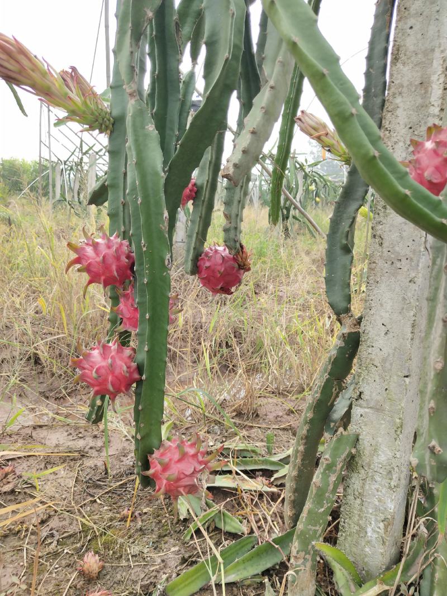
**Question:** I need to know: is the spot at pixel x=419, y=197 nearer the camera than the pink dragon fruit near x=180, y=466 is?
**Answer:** yes

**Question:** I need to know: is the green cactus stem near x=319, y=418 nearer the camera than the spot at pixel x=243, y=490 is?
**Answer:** yes

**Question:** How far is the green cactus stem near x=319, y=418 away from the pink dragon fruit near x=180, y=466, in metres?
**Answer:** about 0.266 metres

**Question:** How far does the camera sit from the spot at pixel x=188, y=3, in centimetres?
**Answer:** about 104.3 centimetres

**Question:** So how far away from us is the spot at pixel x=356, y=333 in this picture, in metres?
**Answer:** about 0.949 metres

